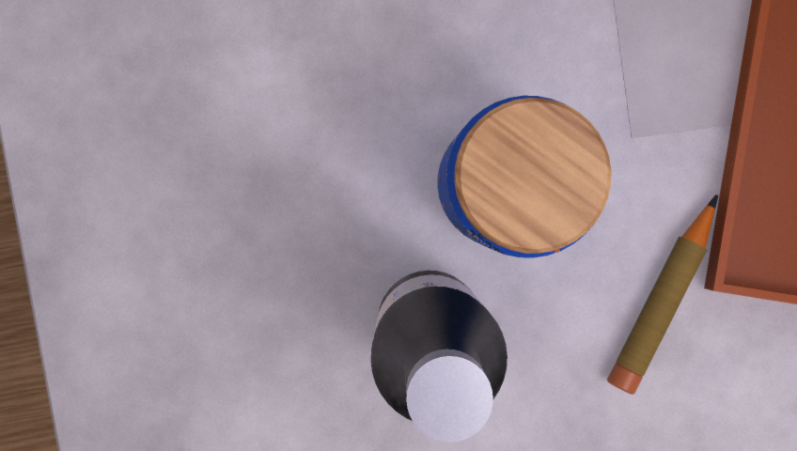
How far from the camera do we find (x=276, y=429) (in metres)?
0.583

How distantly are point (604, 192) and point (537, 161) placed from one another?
3.2 cm

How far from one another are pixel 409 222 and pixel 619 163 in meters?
0.125

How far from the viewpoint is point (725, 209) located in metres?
0.565

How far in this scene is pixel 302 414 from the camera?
1.913 feet

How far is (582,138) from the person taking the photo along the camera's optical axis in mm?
439

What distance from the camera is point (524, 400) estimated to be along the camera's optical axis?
583mm

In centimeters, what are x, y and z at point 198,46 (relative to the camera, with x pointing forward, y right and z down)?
(57.9, -11.4, -10.2)

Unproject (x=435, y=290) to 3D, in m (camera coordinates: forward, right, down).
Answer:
(0.443, 0.016, 0.029)

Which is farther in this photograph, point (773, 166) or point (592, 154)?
point (773, 166)

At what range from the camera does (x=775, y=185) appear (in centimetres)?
57.6

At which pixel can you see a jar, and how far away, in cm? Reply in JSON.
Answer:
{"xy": [525, 177], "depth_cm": 43.9}

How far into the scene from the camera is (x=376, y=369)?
43.8 centimetres

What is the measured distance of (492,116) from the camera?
0.439m

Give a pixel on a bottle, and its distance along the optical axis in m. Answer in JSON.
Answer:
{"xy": [438, 355], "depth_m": 0.355}

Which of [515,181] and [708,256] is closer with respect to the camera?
[515,181]

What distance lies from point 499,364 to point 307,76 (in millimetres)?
228

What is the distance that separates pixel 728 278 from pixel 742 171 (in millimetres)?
62
